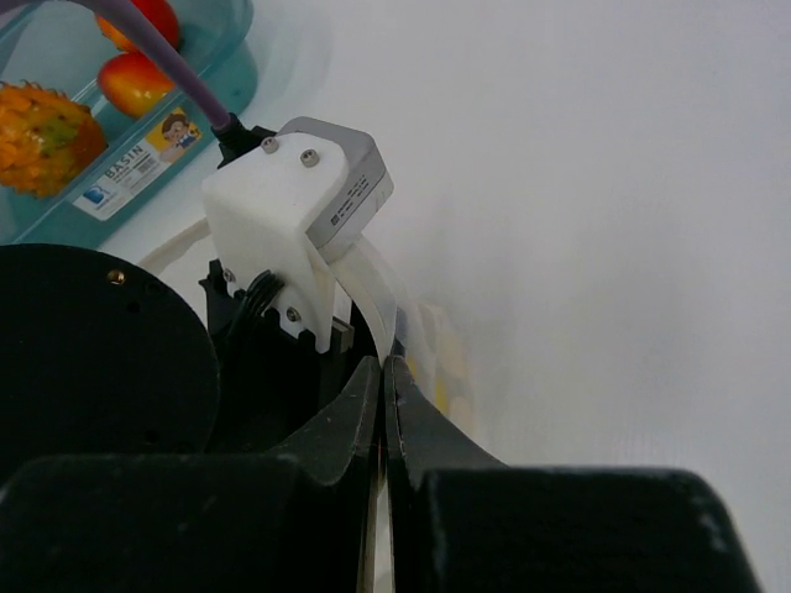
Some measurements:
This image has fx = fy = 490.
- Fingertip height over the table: 20.7 cm
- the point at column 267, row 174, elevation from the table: 23.3 cm
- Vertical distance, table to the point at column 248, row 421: 20.2 cm
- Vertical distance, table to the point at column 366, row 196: 21.7 cm
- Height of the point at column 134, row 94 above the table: 4.6 cm
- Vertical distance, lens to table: 34.9 cm
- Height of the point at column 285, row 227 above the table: 23.3 cm
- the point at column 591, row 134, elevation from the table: 0.0 cm
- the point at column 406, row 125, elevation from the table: 0.0 cm
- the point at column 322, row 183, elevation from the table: 23.2 cm
